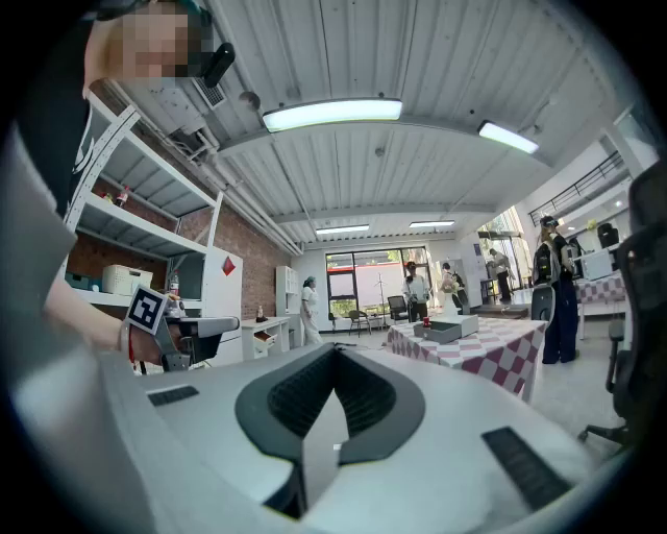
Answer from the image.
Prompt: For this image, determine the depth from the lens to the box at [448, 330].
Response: 59 cm

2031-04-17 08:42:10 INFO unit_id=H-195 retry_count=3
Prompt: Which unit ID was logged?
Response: The logged unit ID is H-195.

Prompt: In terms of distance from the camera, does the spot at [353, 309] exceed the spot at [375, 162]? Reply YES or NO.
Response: YES

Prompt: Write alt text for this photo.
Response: Fisheye view from a gripper of people standing in a bright workspace with shelves and checkered tables.

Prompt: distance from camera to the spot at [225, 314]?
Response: 131 cm

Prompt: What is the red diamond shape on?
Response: A white panel by the brick wall

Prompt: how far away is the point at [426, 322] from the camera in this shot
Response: 72 cm

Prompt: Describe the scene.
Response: A fisheye view shows a bright indoor room with a white corrugated ceiling, long lights and a brick wall with white shelves. Several people stand around the room near tables with checkered cloths. A dark gripper is in the foreground, and a person whose face is pixelated is close by at the upper left.

